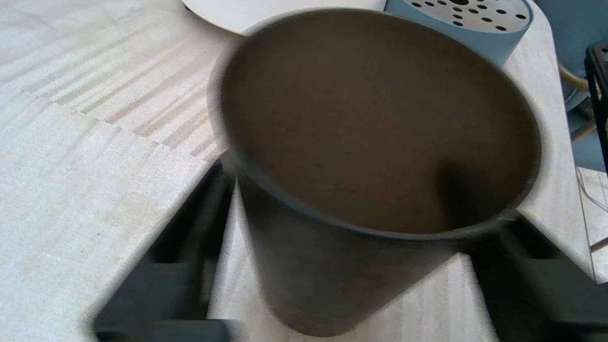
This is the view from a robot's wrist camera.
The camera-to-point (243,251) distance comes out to 0.182m.
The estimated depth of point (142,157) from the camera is 0.219m.
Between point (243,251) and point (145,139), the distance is 0.111m.
